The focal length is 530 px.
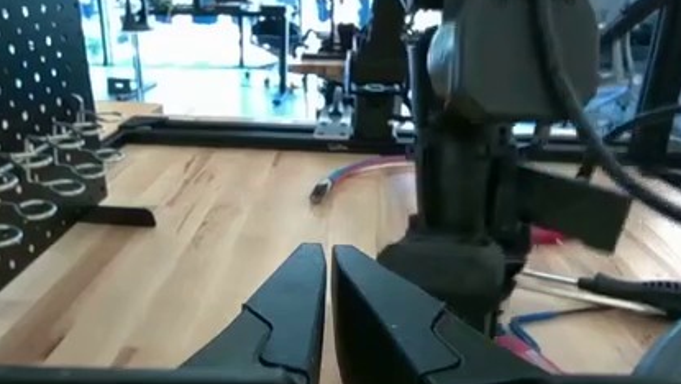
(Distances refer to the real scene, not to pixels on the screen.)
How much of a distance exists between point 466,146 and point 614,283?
9.47 inches

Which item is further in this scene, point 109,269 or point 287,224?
point 287,224

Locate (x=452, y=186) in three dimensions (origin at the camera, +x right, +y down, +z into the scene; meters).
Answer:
(0.060, -0.003, 0.303)

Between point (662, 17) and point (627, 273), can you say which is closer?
point (627, 273)

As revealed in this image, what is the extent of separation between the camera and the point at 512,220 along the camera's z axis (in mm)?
318

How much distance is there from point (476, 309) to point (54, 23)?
42.1cm

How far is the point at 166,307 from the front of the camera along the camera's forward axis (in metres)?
0.418

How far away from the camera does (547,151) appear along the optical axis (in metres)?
0.783

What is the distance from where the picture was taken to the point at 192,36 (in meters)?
3.706

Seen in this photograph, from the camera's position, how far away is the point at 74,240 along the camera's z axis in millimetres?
510

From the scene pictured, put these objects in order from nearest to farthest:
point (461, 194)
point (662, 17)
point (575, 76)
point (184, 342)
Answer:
1. point (575, 76)
2. point (461, 194)
3. point (184, 342)
4. point (662, 17)

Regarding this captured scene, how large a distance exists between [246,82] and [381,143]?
10.300ft

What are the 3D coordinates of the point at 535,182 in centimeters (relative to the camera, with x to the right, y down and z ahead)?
(10.8, -0.5, 31.2)

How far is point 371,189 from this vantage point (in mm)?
677

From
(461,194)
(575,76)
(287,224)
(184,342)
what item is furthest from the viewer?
(287,224)

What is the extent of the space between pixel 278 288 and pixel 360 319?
0.013 meters

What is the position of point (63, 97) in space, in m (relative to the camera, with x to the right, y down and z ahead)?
(-0.260, -0.088, 0.469)

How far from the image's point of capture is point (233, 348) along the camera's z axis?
64 millimetres

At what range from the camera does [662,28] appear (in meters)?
0.696

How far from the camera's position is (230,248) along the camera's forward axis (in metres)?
0.515

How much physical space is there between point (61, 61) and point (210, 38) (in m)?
3.460

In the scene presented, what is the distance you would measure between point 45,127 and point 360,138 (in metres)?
0.450

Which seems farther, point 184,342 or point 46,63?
point 46,63
